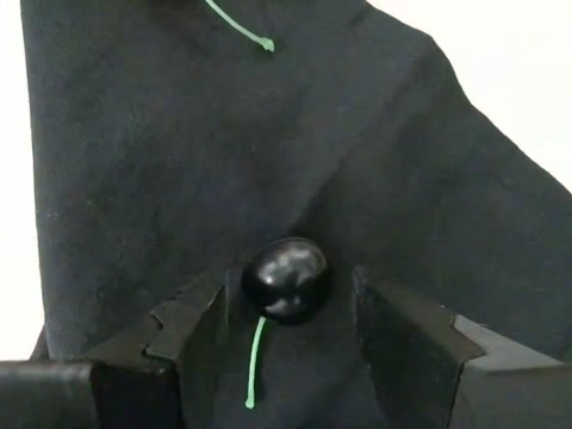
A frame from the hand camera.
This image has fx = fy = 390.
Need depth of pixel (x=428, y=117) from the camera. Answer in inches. Depth: 5.2 inches.
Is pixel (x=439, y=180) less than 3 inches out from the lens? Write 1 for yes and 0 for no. 0
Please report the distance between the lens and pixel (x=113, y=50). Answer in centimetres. About 10.7 centimetres from the camera.
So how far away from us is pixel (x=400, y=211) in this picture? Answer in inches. Close to 5.1 inches.
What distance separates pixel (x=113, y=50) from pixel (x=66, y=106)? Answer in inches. Around 0.8 inches, point to point.
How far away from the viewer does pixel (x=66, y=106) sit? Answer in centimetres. Close to 10.2 centimetres.
